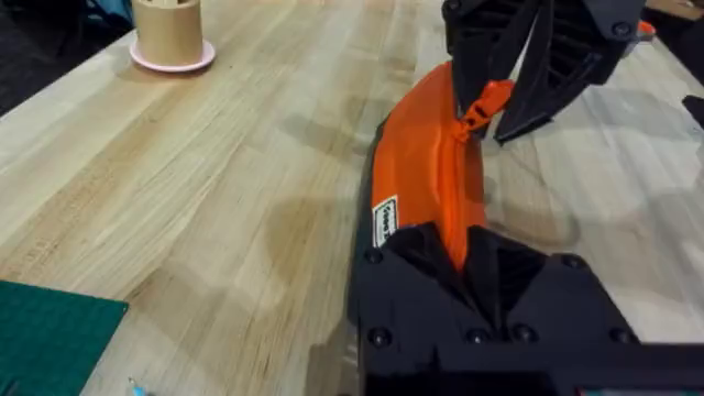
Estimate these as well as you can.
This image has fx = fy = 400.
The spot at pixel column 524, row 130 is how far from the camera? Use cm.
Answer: 19.6 cm.
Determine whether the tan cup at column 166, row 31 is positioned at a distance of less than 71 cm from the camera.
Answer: Yes.
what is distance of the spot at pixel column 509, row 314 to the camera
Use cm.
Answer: 11.0 cm.
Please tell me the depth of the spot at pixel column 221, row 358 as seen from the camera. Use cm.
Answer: 21.3 cm.
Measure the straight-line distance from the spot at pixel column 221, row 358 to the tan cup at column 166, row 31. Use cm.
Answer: 29.7 cm.
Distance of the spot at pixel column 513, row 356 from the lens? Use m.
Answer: 0.088 m.
